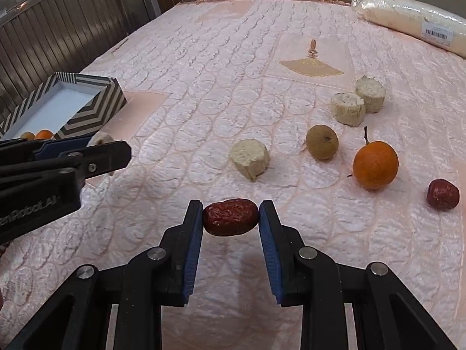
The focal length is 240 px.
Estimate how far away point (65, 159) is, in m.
0.104
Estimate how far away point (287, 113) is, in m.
0.208
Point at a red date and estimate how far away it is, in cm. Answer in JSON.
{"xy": [231, 217], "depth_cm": 11.6}
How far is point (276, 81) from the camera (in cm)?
24.3
